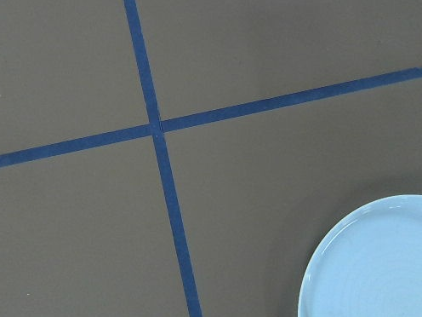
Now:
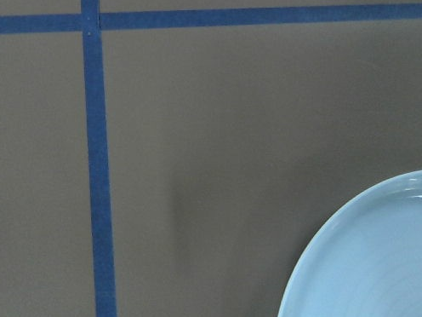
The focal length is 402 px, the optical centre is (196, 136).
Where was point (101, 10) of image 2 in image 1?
[161, 119]
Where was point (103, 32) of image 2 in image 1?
[165, 134]
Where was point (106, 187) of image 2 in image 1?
[182, 233]
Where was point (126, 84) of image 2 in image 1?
[184, 165]
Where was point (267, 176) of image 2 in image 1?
[282, 211]
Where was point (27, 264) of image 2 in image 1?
[143, 286]
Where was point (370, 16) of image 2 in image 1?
[340, 92]
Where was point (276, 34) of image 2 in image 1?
[277, 115]
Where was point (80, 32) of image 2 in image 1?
[150, 136]
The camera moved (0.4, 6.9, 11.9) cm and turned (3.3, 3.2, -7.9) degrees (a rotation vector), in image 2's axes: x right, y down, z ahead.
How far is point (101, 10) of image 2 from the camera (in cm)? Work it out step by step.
Same point in image 1: (161, 119)
Lens distortion: small
With the camera's turn undone = (161, 119) rotated by (-3.3, -3.2, 7.9) degrees = (139, 136)
Parallax in y = 136 − 10 = 126 px
Pixels from centre = 136 − 136 = 0 px
Depth = (focal length × move down − pixels from centre × move ahead) / parallax = (402 × 6.9 − 0 × 11.9) / 126 = (2773.8 − 0) / 126 = 2773.8 / 126 = 22.0 cm
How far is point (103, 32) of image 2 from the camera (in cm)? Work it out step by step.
Same point in image 1: (165, 134)
Lens distortion: small
With the camera's turn undone = (165, 134) rotated by (-3.3, -3.2, 7.9) degrees = (141, 151)
Parallax in y = 151 − 32 = 119 px
Pixels from centre = 151 − 136 = 15 px
Depth = (focal length × move down − pixels from centre × move ahead) / parallax = (402 × 6.9 − 15 × 11.9) / 119 = (2773.8 − 178.5) / 119 = 2595.3 / 119 = 21.8 cm
